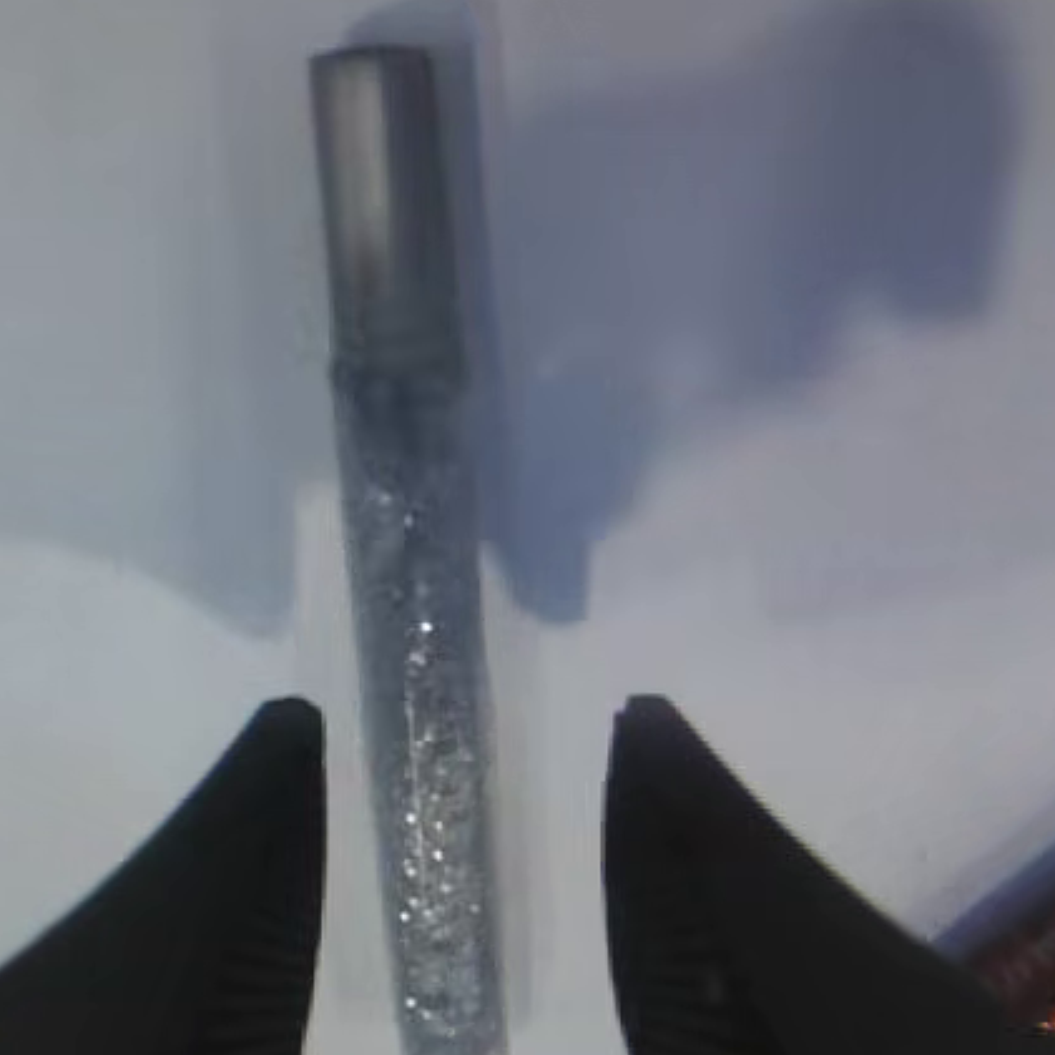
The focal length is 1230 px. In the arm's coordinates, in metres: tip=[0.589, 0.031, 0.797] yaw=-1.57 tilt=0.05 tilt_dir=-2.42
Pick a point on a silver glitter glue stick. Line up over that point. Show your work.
Silver glitter glue stick: pixel (408, 654)
Going straight down, the gripper lands at: (461, 666)
Error right in the image ≈ -0.006 m
Error up in the image ≈ 0.002 m
Image right, in the arm's axes = (cos(yaw), sin(yaw)) = (cos(-1.57), sin(-1.57)) = (0.001, -1.000)
Image up, in the arm's axes = (-sin(yaw), cos(yaw)) = (1.000, 0.001)
Move = error right × image right + error up × image up = -0.006 × (0.001, -1.000) + 0.002 × (1.000, 0.001) = (0.002, 0.006) m
New position = tip + move = (0.589, 0.031) + (0.002, 0.006) = (0.591, 0.037) m
Length of the move = √(0.002² + 0.006²) = 0.006 m
Already lined up (within 0.02 m)? 0.006 < 0.02, so yes
